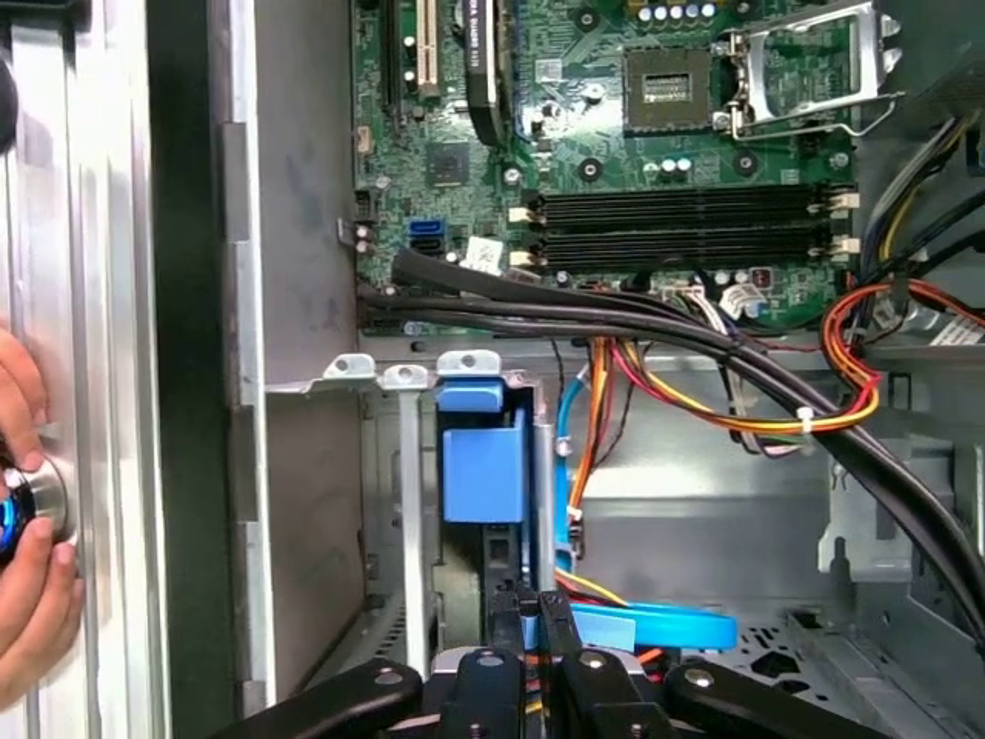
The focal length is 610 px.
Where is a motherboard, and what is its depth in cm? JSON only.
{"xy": [545, 142], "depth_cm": 30.3}
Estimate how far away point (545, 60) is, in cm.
30.4
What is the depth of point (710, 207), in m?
0.29
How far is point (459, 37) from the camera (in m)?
0.30
